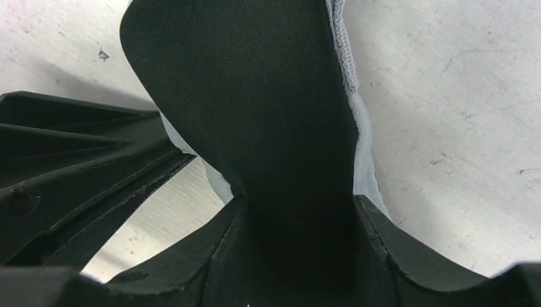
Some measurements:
Query: For point <37, 246> and point <175, 144>, whose distance to the camera is larger?
Result: point <175, 144>
Query: I'm trying to figure out if point <73, 185> or point <467, 142> is closer to the camera. Which?
Result: point <73, 185>
Query: Determine whether point <408, 45> is located at a distance greater than 11cm from the camera. Write 1 for yes and 0 for no.
Result: 1
